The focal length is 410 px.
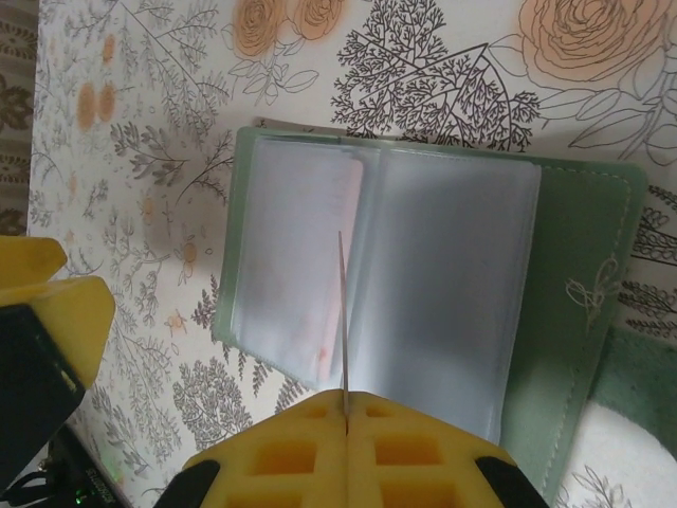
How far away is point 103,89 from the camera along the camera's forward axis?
1.024 ft

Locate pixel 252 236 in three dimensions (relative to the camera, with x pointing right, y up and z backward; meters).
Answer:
(-0.041, 0.008, -0.191)

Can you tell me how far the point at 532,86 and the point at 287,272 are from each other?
11.1 cm

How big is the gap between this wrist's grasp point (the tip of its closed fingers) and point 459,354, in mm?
53

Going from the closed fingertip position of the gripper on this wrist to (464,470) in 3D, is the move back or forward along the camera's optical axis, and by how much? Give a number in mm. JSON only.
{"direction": "back", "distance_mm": 34}

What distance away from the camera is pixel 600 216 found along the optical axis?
0.358 feet

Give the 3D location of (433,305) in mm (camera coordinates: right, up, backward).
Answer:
(30, -17, -136)

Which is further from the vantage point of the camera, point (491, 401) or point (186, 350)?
point (186, 350)

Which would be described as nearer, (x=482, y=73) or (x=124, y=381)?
(x=482, y=73)

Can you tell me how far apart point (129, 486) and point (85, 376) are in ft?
0.719

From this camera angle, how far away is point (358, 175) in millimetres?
150

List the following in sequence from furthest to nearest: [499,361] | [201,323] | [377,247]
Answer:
[201,323] > [377,247] > [499,361]

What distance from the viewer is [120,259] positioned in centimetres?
29.7

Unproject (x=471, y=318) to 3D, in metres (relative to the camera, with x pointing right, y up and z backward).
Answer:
(0.040, -0.020, -0.128)

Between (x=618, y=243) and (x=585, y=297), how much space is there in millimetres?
16

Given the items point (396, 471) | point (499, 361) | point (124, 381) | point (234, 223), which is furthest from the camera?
point (124, 381)

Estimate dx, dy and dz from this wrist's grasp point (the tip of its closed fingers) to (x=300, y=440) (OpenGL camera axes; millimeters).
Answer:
(-8, 3, 23)

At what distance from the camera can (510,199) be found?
0.118m

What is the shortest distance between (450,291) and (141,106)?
245 millimetres

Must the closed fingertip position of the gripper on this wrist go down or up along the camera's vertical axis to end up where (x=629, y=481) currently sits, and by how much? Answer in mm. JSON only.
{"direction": "down", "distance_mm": 23}

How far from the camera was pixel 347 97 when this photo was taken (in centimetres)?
16.3

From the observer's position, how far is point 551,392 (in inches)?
4.55

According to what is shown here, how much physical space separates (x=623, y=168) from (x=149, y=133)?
260mm

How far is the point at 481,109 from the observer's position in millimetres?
129

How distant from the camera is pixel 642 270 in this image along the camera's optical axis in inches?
4.10

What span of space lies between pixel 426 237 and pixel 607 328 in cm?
5.6
